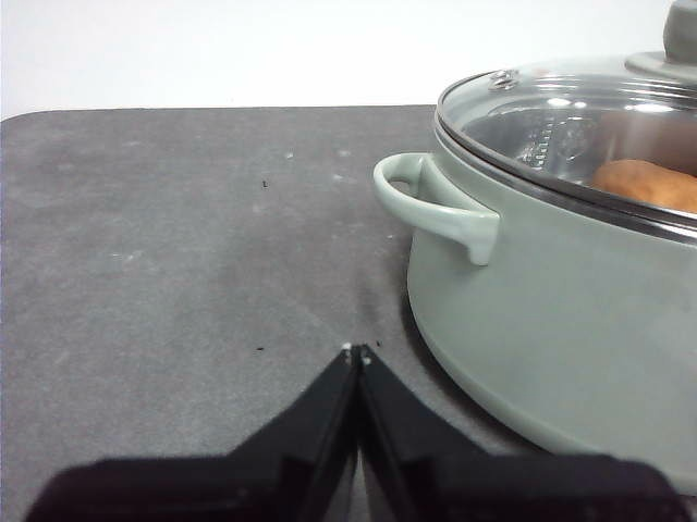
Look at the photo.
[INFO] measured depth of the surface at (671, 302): 16.4 centimetres
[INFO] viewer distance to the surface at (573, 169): 33.1 centimetres
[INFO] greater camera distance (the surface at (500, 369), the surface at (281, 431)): The surface at (500, 369)
